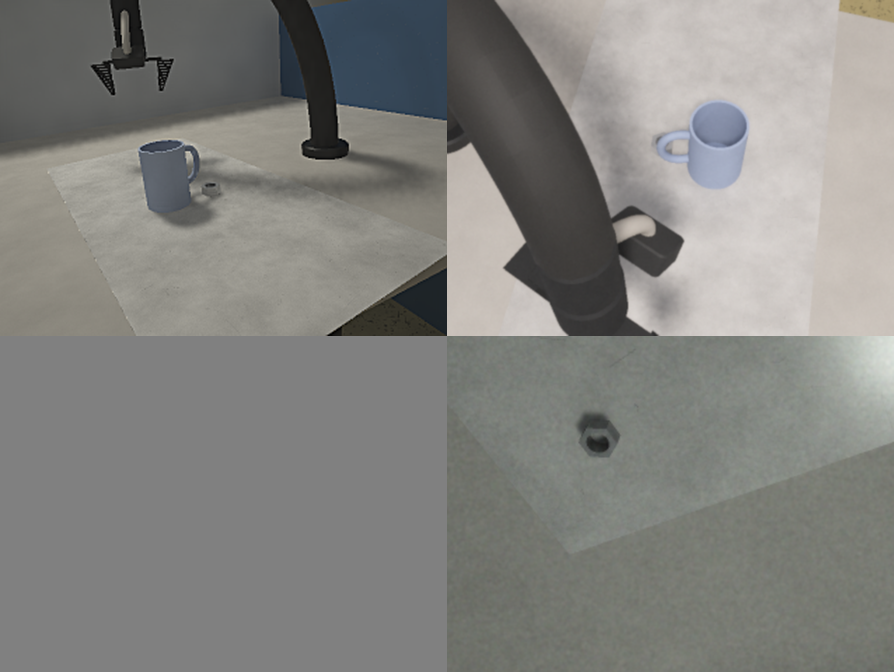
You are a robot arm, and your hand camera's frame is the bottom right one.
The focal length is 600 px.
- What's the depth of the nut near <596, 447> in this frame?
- 9.4 inches.
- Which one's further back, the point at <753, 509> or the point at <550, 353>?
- The point at <753, 509>.
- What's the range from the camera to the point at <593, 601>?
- 11.7 inches.
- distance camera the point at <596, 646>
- 12.6 inches.
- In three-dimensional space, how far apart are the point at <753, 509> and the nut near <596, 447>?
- 2.8 inches.
